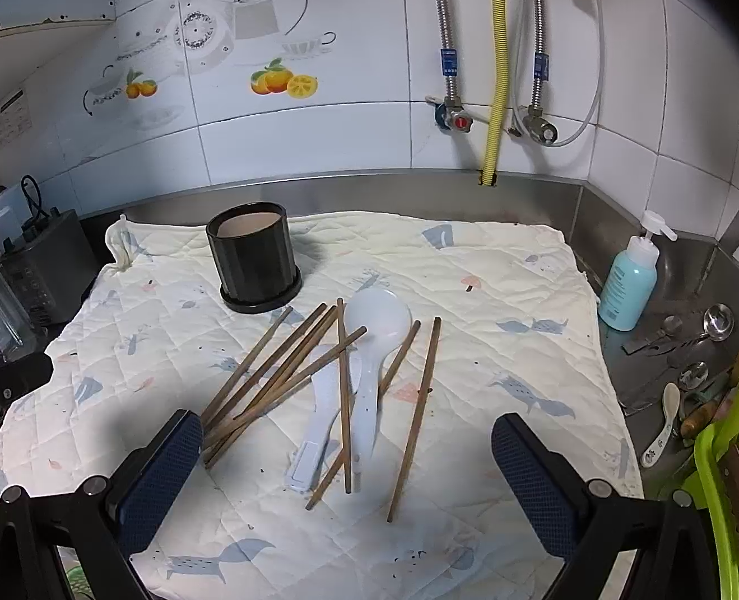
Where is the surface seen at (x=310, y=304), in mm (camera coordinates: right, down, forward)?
(-75, 6, 430)

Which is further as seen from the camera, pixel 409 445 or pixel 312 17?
pixel 312 17

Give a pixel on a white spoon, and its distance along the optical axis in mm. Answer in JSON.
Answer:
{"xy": [376, 326], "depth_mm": 393}

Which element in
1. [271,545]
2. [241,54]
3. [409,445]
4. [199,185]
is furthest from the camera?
[199,185]

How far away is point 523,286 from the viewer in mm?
430

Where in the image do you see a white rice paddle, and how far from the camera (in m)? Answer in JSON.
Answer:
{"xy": [315, 421], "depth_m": 0.293}

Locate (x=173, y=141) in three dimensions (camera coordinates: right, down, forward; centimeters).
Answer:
(-31.6, -26.6, 45.6)

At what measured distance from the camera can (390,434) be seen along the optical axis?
11.14 inches

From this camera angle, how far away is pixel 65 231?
0.407m

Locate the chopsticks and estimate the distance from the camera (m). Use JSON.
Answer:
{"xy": [276, 376], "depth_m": 0.334}

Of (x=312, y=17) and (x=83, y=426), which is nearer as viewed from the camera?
(x=83, y=426)

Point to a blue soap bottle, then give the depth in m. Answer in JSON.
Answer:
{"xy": [629, 281], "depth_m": 0.341}

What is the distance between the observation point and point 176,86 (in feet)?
1.301

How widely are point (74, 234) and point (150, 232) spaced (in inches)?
6.02

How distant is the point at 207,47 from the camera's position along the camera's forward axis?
1.199 ft

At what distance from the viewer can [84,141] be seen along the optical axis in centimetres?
42.1

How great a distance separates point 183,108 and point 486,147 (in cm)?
47.9

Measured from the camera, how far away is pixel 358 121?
46.1 centimetres

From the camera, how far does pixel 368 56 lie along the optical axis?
397 mm

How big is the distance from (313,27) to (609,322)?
0.571m
